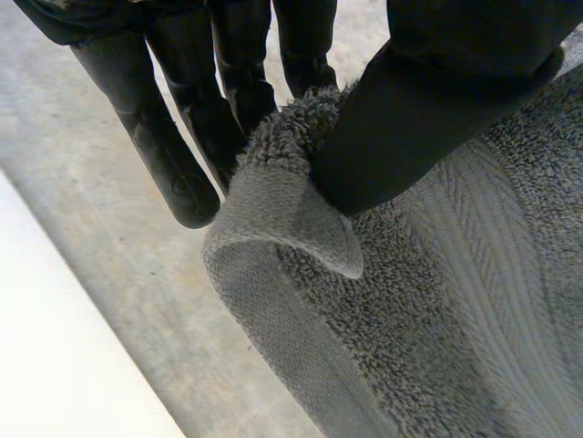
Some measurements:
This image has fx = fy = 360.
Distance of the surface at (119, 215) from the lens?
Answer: 71.7 centimetres.
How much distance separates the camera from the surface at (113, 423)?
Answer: 59.7 centimetres.
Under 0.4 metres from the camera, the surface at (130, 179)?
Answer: Nope.
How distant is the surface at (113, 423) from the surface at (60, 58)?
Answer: 72.7 centimetres.
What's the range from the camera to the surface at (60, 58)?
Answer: 74.9 centimetres.
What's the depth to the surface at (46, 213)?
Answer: 70.6 centimetres.
